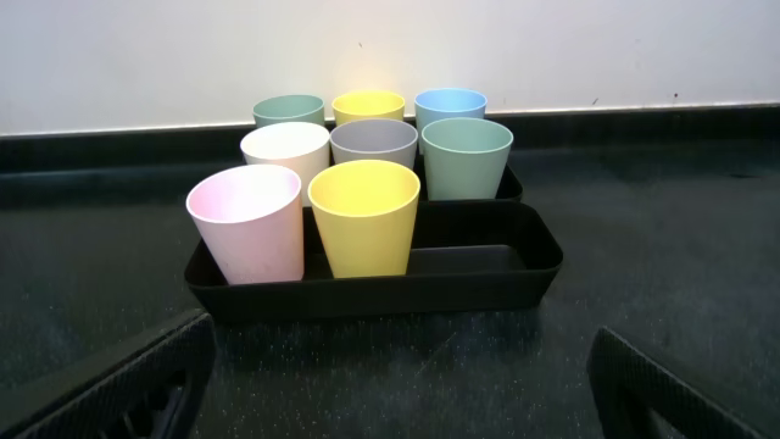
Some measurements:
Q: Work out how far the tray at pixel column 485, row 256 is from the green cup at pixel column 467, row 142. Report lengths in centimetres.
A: About 11.6 centimetres.
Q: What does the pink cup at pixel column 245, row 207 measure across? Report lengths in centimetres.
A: About 6.7 centimetres.
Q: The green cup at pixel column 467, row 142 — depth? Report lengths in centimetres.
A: About 38.5 centimetres.
